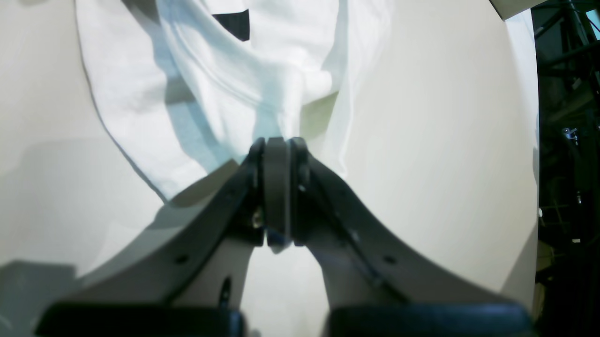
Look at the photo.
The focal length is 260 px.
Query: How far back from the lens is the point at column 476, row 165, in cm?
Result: Around 34.6 cm.
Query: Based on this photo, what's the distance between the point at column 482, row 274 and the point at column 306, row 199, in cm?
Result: Around 33.7 cm.
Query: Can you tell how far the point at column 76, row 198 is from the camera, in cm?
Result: Around 12.5 cm.
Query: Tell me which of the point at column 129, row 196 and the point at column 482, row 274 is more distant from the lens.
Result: The point at column 482, row 274.
